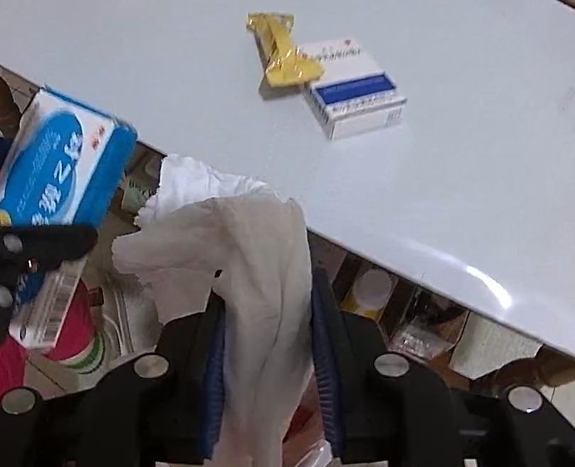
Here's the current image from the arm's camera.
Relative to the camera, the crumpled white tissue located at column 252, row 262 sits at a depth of 112 mm.
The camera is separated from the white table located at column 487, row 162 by 297 mm.
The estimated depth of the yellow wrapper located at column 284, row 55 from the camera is 278 mm.
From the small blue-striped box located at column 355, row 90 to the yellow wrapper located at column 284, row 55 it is 56 mm.
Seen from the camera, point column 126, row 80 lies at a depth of 316 mm.
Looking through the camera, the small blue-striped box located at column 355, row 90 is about 293 mm away.
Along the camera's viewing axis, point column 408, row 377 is 76 mm out.
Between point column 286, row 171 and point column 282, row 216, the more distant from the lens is point column 286, row 171.
